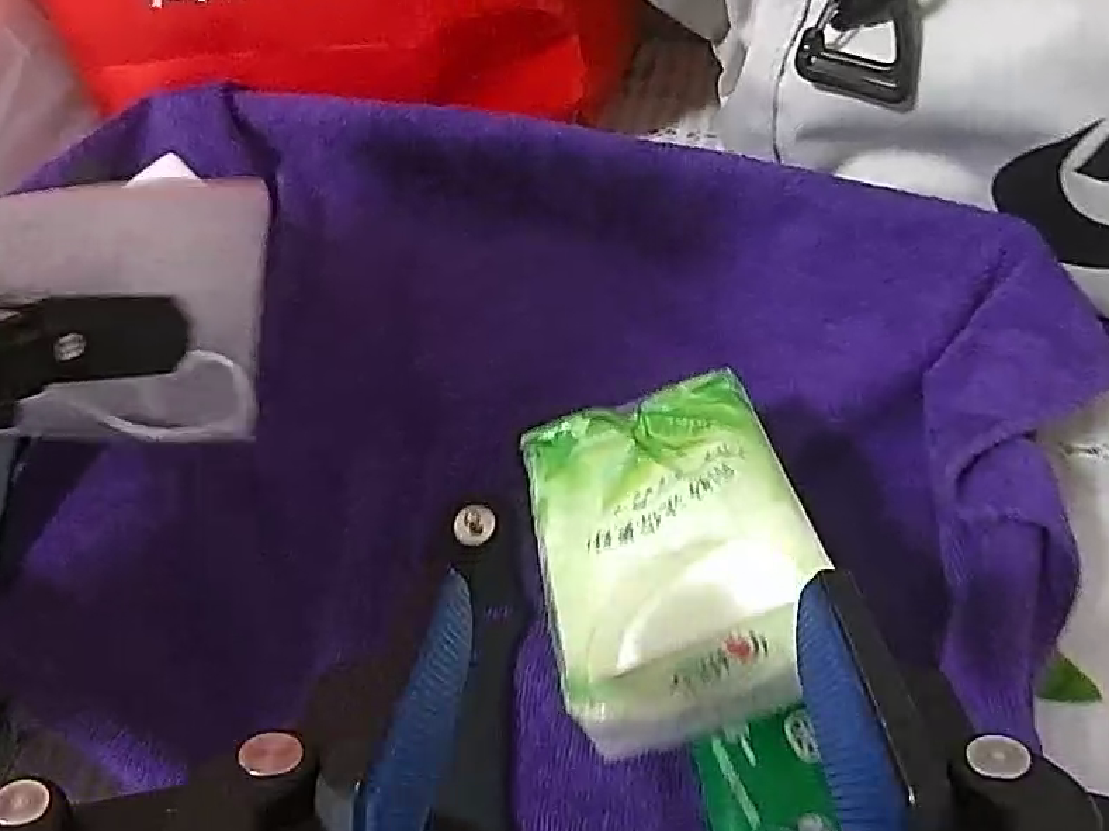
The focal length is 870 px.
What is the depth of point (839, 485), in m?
0.210
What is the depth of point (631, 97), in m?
0.322
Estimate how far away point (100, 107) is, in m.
0.318
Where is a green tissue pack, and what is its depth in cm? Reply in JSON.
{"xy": [682, 551], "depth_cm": 15.7}
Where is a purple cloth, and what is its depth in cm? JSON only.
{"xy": [471, 279], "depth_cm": 26.4}
